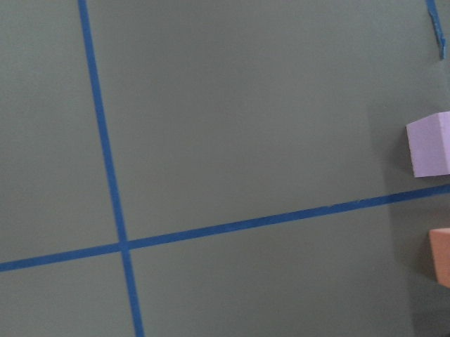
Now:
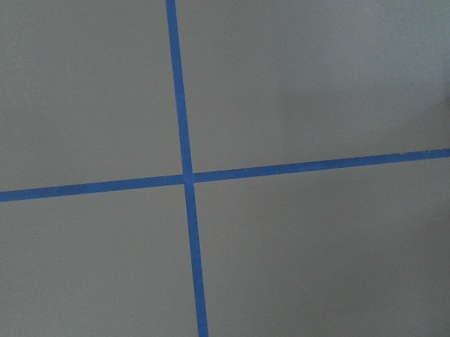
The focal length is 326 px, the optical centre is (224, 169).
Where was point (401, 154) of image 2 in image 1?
[329, 206]
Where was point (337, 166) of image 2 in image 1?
[264, 223]
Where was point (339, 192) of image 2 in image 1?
[267, 249]
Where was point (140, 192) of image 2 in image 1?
[84, 261]
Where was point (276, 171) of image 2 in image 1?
[205, 233]
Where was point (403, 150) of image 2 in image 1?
[331, 202]
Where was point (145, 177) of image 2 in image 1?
[87, 248]
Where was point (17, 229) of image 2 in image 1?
out of view
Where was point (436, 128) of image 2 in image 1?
[365, 177]
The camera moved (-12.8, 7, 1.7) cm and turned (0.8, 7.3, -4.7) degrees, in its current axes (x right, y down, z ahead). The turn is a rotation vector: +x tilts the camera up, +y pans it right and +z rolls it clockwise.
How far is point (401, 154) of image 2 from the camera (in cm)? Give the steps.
Match in image 1: (329, 206)
Lens distortion: small
Without the rotation = (329, 206) rotated by (-0.8, -7.3, 4.7) degrees = (282, 216)
Shift in x = 282 - 401 = -119 px
Pixels from centre = 282 - 224 = 58 px
Depth = (focal length * move right - pixels from centre * move ahead) / shift = (326 * (-12.8) - 58 * 1.7) / (-119) = (-4172.8 - 98.6) / (-119) = -4271.4 / (-119) = 35.9 cm
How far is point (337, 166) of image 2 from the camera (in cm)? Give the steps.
Match in image 1: (264, 223)
Lens distortion: small
Without the rotation = (264, 223) rotated by (-0.8, -7.3, 4.7) degrees = (218, 229)
Shift in x = 218 - 337 = -119 px
Pixels from centre = 218 - 224 = -6 px
Depth = (focal length * move right - pixels from centre * move ahead) / shift = (326 * (-12.8) - (-6) * 1.7) / (-119) = (-4172.8 - (-10.2)) / (-119) = -4162.6 / (-119) = 35.0 cm
